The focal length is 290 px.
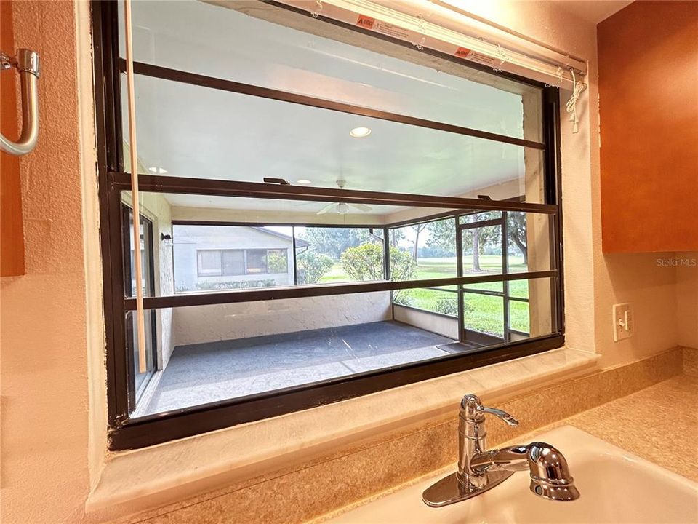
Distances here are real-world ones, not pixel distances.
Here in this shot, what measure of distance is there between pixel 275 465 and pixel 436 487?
0.36 metres

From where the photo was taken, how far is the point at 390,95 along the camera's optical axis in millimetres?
1039

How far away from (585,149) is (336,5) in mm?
910

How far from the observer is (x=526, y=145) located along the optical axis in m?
1.03

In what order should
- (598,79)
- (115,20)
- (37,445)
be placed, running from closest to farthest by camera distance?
(37,445)
(115,20)
(598,79)

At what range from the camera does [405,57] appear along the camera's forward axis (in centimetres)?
88

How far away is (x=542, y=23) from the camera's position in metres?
0.88

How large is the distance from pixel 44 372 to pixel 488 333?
185 centimetres

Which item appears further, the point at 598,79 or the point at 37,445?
the point at 598,79

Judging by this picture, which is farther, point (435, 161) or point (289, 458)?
point (435, 161)

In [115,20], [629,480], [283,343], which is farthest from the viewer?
[283,343]

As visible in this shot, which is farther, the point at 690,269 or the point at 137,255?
the point at 690,269

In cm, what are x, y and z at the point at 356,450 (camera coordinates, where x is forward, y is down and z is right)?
(61, 40, 2)

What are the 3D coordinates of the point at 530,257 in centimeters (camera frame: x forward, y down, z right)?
(118, -2, 75)

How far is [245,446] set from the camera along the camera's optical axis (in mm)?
543

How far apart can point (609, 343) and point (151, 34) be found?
163cm

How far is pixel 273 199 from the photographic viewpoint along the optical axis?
674 mm

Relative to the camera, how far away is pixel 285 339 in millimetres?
1438

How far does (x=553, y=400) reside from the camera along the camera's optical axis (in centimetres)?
86

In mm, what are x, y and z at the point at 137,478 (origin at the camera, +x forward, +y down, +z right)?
(473, 358, -350)

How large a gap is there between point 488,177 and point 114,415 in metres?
1.38

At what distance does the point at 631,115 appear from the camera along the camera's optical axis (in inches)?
35.0

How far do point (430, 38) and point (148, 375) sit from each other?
1.06m
